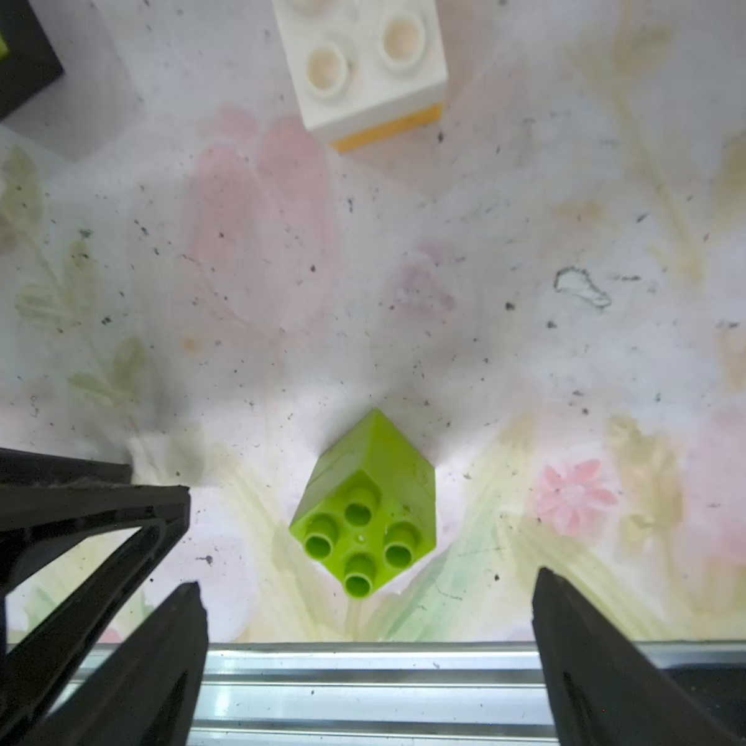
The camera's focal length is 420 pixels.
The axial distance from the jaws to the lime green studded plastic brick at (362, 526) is 2 centimeters.
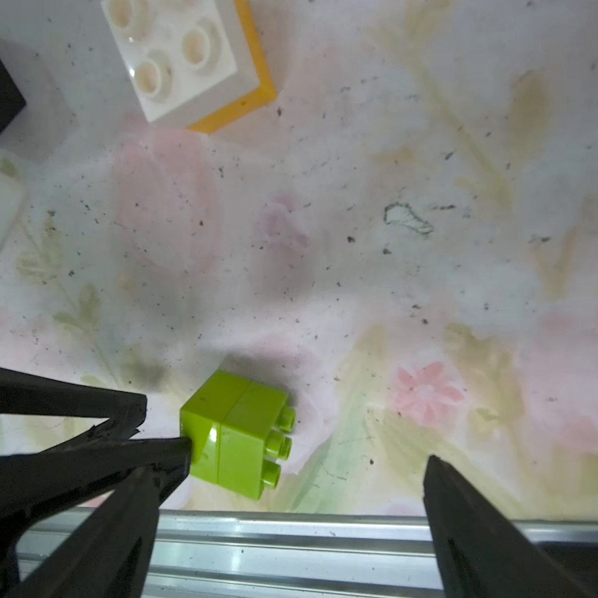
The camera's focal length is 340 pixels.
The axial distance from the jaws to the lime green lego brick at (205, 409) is 5 centimeters.
